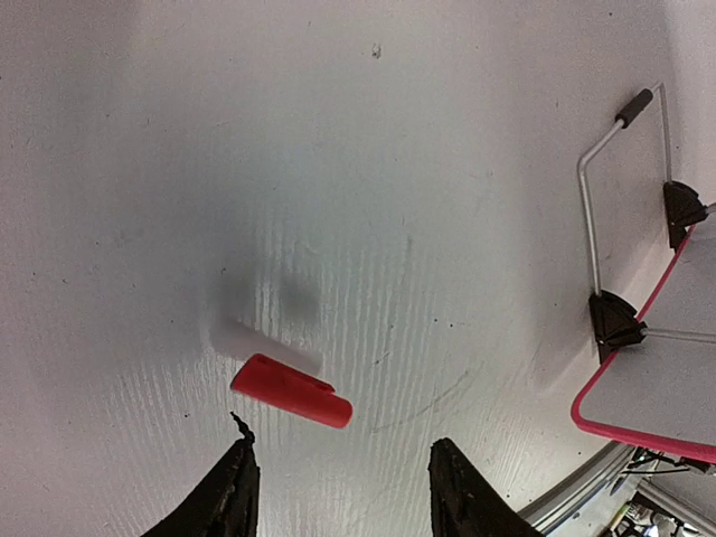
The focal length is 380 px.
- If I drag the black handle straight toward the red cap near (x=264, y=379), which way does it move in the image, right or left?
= left
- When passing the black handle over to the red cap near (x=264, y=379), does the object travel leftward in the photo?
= yes
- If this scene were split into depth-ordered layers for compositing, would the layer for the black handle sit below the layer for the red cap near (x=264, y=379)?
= yes
